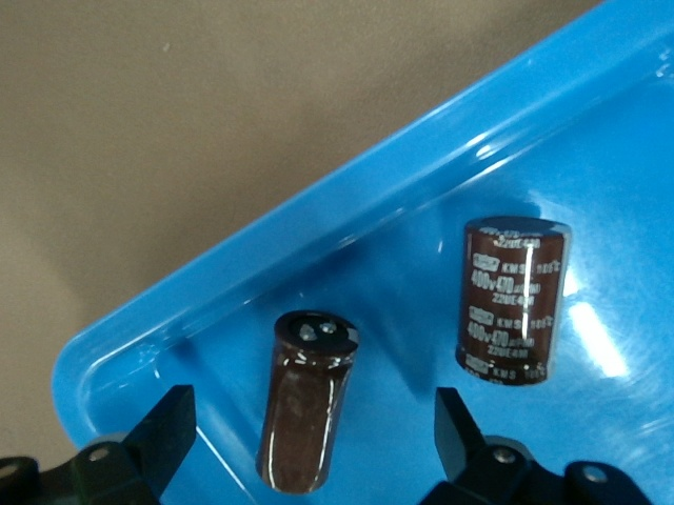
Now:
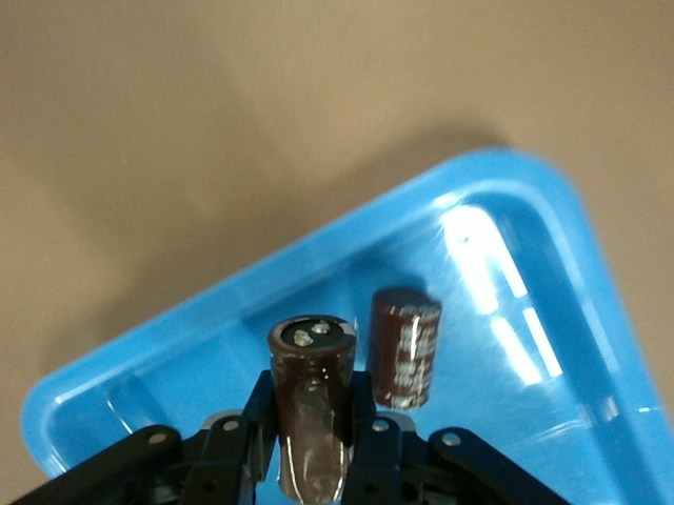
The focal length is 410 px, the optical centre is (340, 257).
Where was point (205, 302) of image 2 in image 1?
[275, 216]
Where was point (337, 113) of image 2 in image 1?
out of view
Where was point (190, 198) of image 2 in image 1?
[246, 91]
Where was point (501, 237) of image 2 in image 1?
out of view
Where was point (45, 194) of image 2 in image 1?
[68, 102]
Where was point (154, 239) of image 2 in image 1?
[202, 153]
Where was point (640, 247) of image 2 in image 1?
out of view
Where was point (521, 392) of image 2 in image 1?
out of view
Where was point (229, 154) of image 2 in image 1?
[297, 21]
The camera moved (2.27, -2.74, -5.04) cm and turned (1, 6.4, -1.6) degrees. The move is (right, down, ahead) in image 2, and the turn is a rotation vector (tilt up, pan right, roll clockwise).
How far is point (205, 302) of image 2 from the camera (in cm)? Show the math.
Same point in image 1: (275, 216)
Lens distortion: small
With the camera's turn undone = (275, 216) rotated by (-1, -6.4, 1.6) degrees = (228, 220)
Disparity in y = 220 - 302 = -82 px
Pixels from centre = 220 - 257 = -37 px
Depth = (focal length * move down - pixels from centre * move ahead) / disparity = (410 * (-2.74) - (-37) * (-5.04)) / (-82) = (-1123.4 - 186.48) / (-82) = -1309.88 / (-82) = 16.0 cm
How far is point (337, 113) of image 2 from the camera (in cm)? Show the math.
Same point in image 1: out of view, so can't triangulate
Depth ~ 16.9 cm
